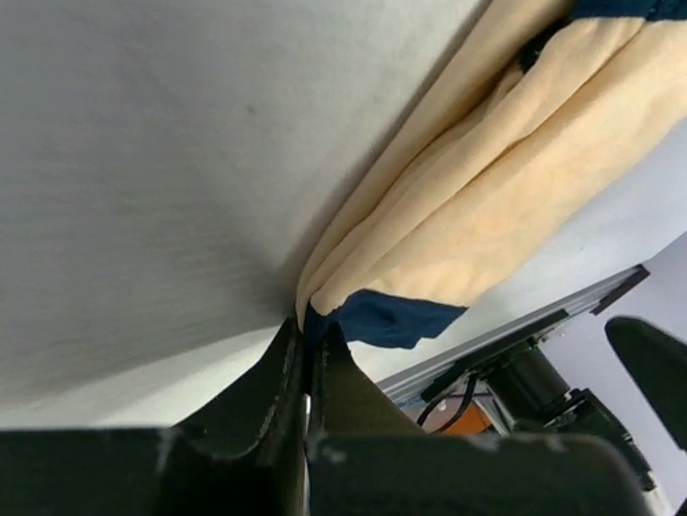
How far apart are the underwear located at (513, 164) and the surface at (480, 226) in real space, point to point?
Close to 2.5 centimetres.
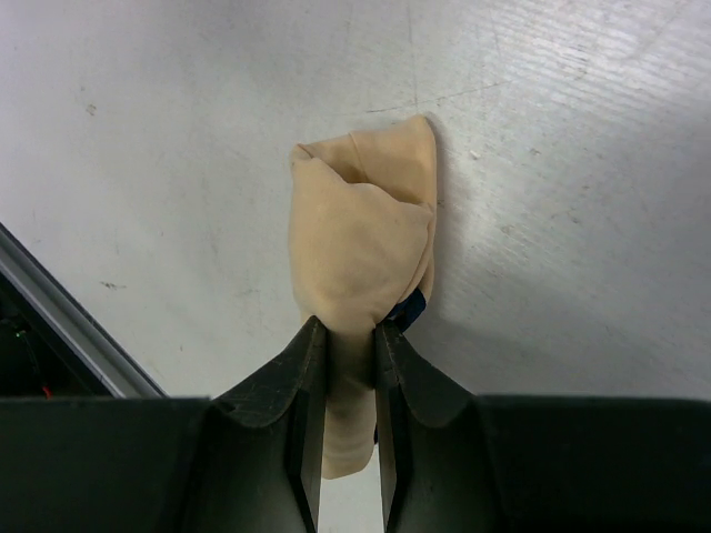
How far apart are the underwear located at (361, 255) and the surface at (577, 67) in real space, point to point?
Close to 7.9 centimetres.
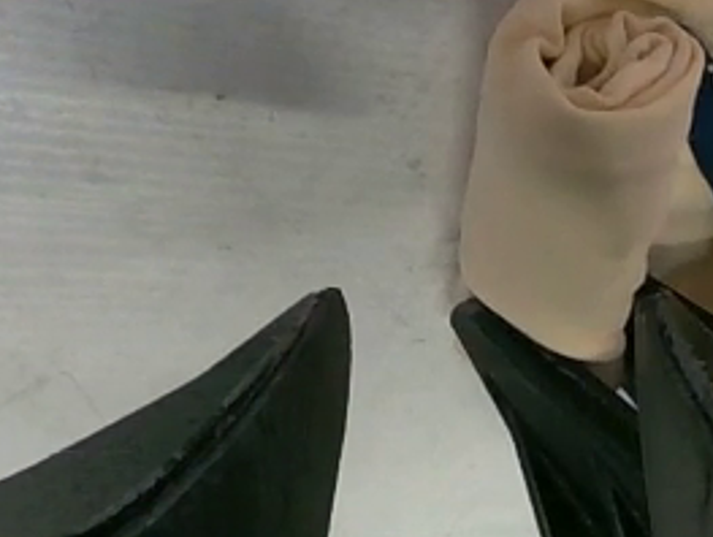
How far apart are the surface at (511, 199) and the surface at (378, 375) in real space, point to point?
Close to 8.0 centimetres.
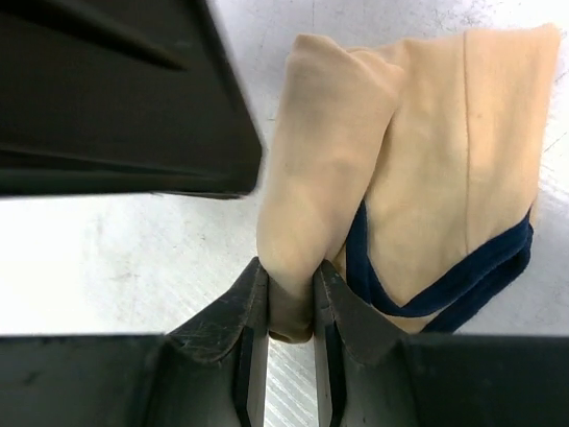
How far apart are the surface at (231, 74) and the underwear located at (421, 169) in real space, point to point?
Close to 7.3 centimetres.
